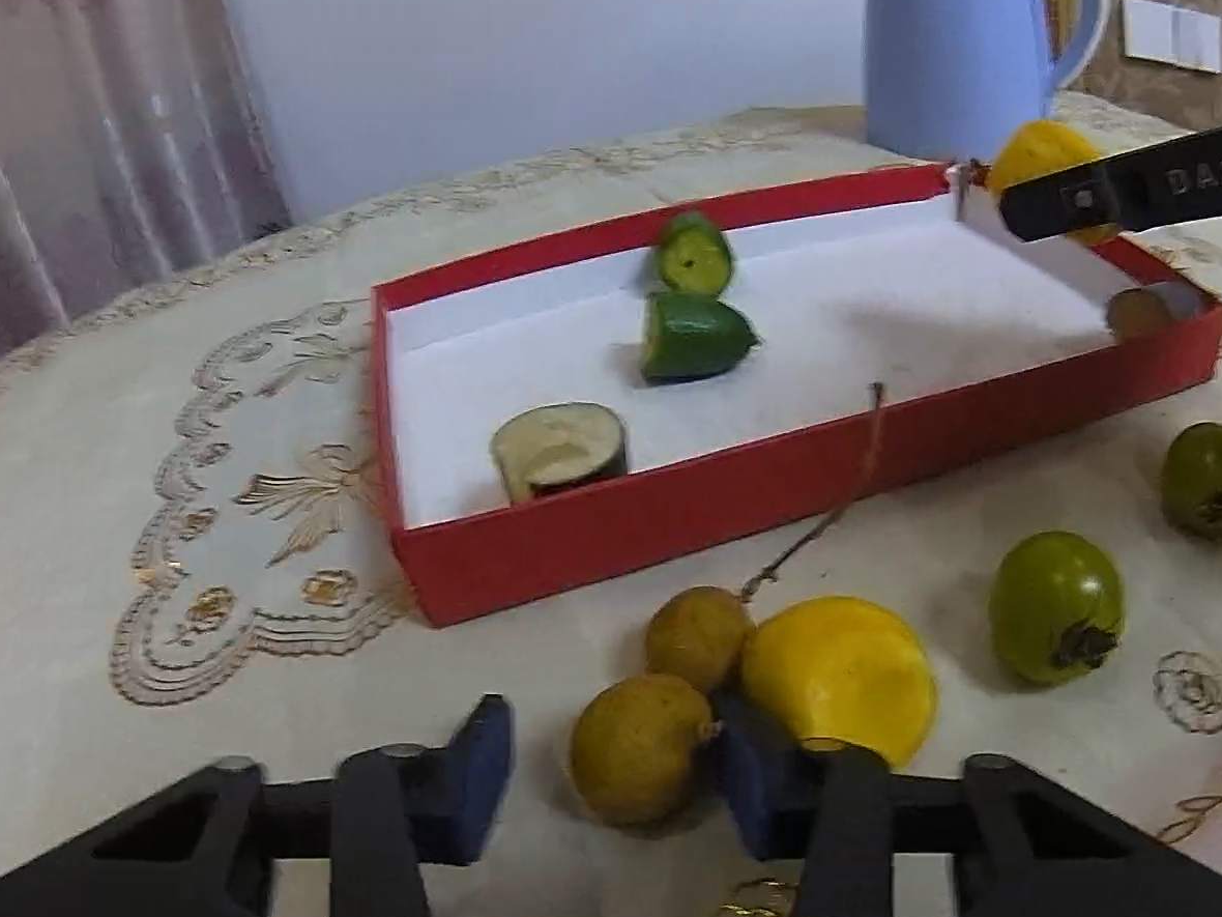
Q: Which is closer: the small yellow-brown round fruit located at [639, 734], the blue kettle?
[a] the blue kettle
[b] the small yellow-brown round fruit
A: [b] the small yellow-brown round fruit
Q: Distance of the blue kettle located at [961, 69] relative to the yellow fruit slice located at [840, 668]?
[a] 0.52 m
[b] 0.28 m
A: [a] 0.52 m
Q: The small yellow-brown round fruit located at [639, 734] — how wide is it in reality?
[a] 0.02 m
[b] 0.16 m
[c] 0.04 m
[d] 0.08 m
A: [a] 0.02 m
